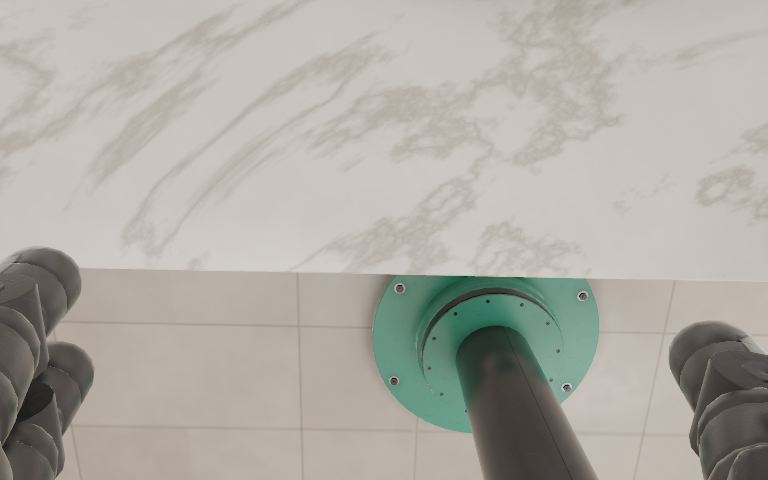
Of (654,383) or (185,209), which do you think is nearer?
(185,209)

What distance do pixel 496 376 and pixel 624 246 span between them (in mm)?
670

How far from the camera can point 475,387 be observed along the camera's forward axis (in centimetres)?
103.9

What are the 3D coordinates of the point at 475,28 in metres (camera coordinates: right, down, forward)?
(0.058, -0.134, 0.349)

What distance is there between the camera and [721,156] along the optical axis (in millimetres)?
376

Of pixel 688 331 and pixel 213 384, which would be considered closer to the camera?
pixel 688 331

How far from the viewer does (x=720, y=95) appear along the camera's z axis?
363 mm

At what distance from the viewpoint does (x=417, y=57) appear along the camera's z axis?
354 mm

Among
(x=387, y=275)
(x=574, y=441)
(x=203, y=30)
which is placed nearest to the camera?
(x=203, y=30)

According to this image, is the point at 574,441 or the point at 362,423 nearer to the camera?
the point at 574,441

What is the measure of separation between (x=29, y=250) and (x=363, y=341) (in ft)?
4.169

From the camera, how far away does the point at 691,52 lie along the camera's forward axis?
1.164ft

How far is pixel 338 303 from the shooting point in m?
1.329

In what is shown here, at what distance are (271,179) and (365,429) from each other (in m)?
1.194

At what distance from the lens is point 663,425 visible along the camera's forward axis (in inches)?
56.93

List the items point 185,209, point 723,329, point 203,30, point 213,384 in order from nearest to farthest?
point 723,329, point 203,30, point 185,209, point 213,384

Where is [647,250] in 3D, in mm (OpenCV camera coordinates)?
(190, 8, 397)

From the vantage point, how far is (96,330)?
4.421ft

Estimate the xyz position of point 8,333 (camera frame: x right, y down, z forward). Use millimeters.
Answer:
(-59, 15, 86)

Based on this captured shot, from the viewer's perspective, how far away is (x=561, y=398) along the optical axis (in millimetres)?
1364

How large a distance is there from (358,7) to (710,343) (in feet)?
0.970

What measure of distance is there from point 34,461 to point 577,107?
1.159 feet

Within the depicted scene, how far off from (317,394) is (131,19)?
1.190 metres
